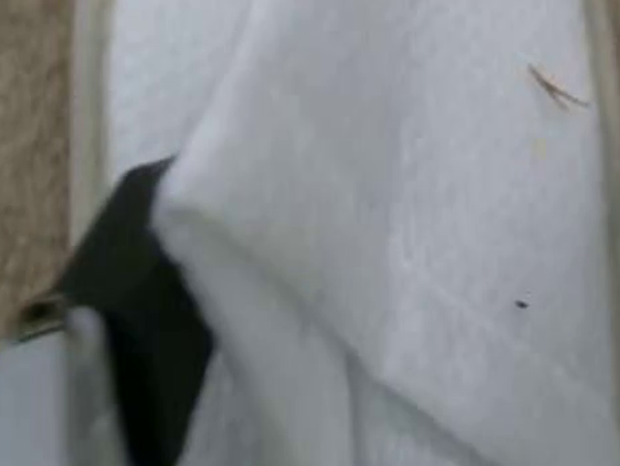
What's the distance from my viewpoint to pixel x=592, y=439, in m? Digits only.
0.108
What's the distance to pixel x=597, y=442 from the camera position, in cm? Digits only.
10.8
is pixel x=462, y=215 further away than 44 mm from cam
Yes
